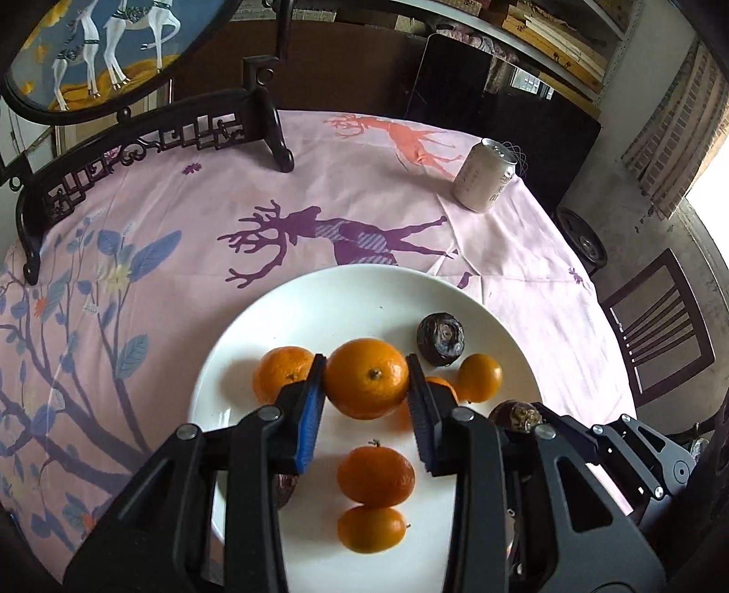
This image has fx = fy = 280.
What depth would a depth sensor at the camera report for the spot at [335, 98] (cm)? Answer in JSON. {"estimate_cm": 82}
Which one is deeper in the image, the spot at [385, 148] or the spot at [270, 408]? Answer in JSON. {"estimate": "spot at [385, 148]"}
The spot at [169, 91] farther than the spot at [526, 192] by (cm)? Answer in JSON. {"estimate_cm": 18}
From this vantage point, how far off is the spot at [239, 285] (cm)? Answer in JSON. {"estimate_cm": 21}
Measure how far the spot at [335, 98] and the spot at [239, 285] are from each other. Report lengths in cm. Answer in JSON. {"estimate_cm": 90}
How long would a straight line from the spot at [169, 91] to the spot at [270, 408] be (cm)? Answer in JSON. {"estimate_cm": 109}
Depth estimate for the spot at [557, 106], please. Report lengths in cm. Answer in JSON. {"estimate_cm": 81}
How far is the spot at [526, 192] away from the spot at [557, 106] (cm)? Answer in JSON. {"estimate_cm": 92}
